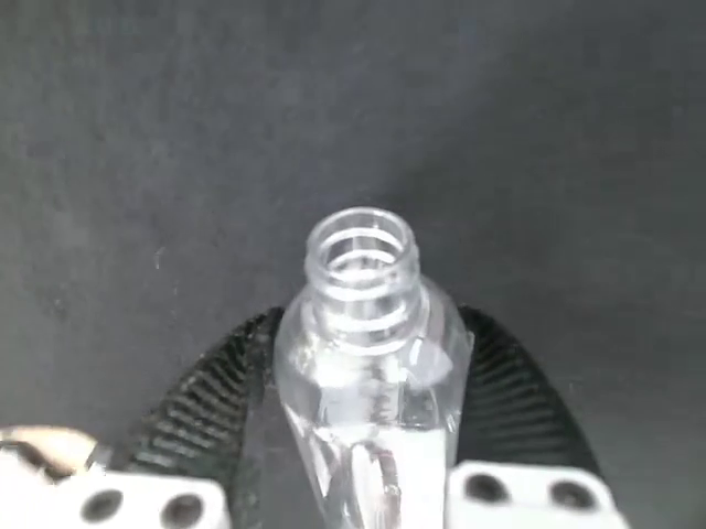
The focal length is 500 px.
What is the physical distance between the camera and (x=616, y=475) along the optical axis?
0.183 metres

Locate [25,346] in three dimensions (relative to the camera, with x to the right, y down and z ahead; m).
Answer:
(-0.132, 0.036, 0.207)

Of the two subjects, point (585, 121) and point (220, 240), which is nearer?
point (585, 121)

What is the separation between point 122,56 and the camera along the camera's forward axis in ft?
0.418

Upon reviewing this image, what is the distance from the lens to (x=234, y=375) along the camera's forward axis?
0.346 ft

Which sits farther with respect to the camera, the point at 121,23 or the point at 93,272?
the point at 93,272

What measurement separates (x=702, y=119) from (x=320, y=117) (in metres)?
0.087

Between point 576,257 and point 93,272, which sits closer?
point 576,257

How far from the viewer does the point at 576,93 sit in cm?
11.3

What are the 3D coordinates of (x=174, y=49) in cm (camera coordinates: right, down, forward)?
(-4.2, -5.2, 12.4)

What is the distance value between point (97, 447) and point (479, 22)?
25.2cm

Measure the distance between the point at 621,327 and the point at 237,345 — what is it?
0.109m

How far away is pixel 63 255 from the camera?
0.172m

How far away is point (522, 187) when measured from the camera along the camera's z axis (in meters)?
0.127

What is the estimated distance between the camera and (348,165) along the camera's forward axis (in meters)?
0.133

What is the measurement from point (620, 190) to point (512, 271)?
0.034 m

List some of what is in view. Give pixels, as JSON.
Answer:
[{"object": "clear bottle", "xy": [366, 277]}]

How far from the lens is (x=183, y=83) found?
0.129 meters
